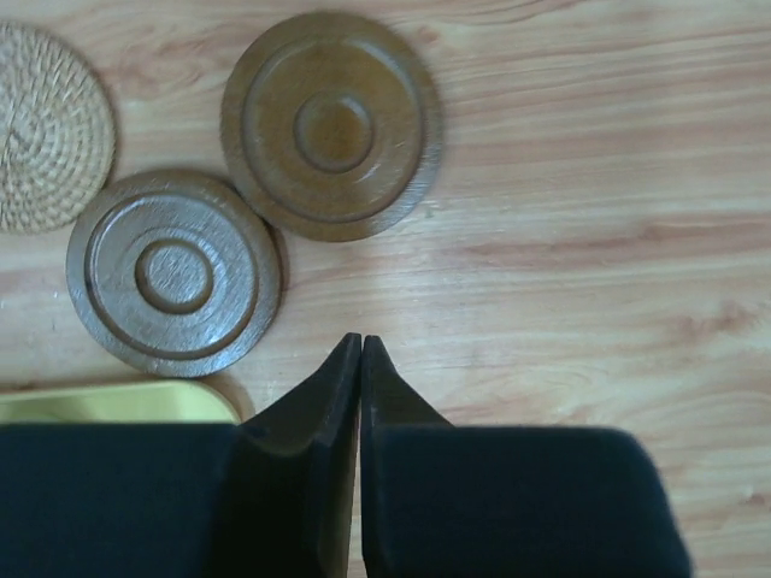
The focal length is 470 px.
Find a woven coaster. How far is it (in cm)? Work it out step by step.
Location: (57, 123)
Edges: (57, 40), (57, 228)
Span in pixels = 228 − 40 = 188 px
Actual span ≈ 9.2 cm
Distance = focal length × actual span ÷ span in pixels = 470 × 9.2 ÷ 188 = 23.0 cm
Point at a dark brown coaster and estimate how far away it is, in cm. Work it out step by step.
Location: (333, 111)
Edges: (222, 126), (441, 126)
Span in pixels = 441 − 222 = 219 px
Actual span ≈ 10.8 cm
Distance = focal length × actual span ÷ span in pixels = 470 × 10.8 ÷ 219 = 23.2 cm
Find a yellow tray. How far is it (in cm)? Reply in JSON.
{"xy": [162, 402], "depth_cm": 26.1}
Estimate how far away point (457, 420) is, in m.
0.272
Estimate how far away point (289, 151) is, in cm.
23.2
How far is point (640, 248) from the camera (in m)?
0.257
